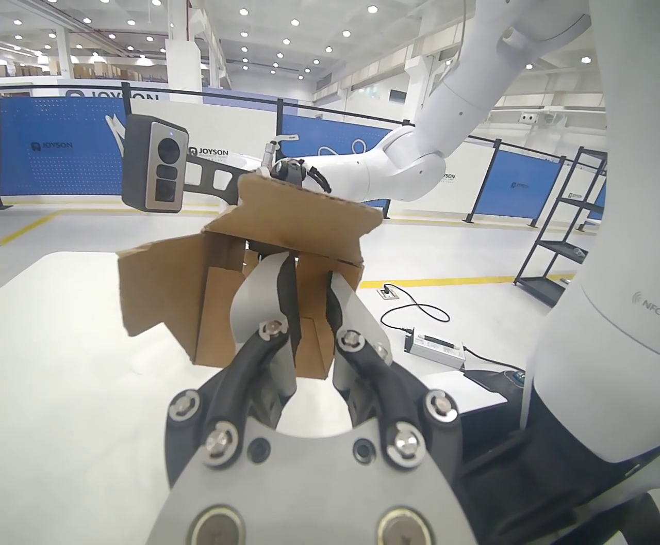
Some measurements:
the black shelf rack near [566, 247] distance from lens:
185.1 centimetres
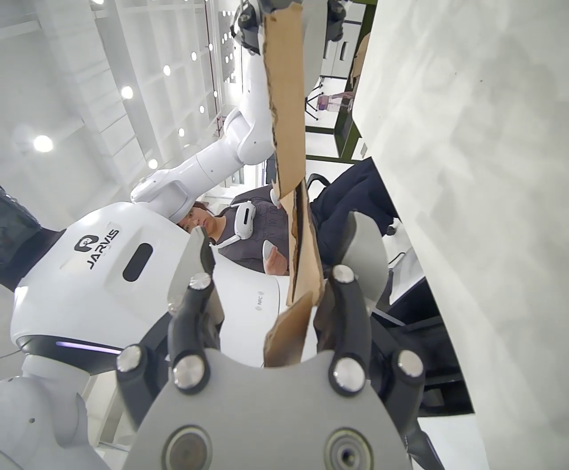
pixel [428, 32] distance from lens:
24.3 centimetres
